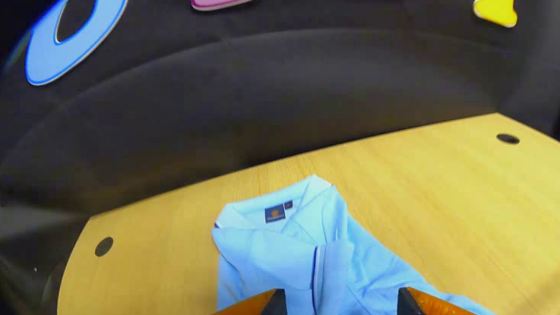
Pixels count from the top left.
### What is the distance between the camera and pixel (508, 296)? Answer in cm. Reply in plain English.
Looking through the camera, pixel (508, 296) is about 10.8 centimetres away.

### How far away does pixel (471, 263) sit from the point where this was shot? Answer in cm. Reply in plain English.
The distance from the camera to pixel (471, 263) is 16.2 centimetres.

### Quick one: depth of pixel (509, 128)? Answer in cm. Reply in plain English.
From the lens, pixel (509, 128) is about 37.8 centimetres away.

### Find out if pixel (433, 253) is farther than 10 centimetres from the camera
Yes

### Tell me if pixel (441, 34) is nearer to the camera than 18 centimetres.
No

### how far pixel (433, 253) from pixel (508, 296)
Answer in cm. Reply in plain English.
A string stretched from pixel (433, 253) to pixel (508, 296) would measure 10.1 centimetres.

